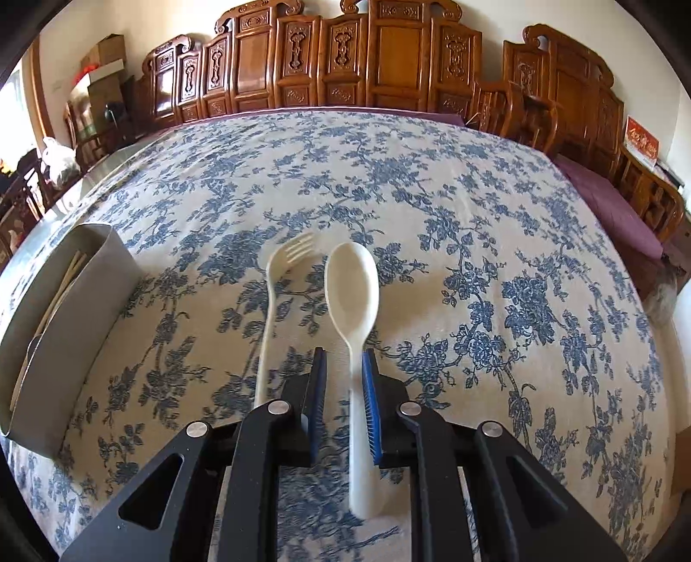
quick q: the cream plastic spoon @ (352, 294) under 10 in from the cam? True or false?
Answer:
True
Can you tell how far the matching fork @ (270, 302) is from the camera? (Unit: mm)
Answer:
168 mm or so.
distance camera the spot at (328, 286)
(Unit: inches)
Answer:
Maybe 6.3 in.
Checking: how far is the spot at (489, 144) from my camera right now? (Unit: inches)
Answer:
About 15.0 in.
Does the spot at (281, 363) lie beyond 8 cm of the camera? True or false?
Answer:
True
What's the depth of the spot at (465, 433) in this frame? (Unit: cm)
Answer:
It's 7.1 cm away.
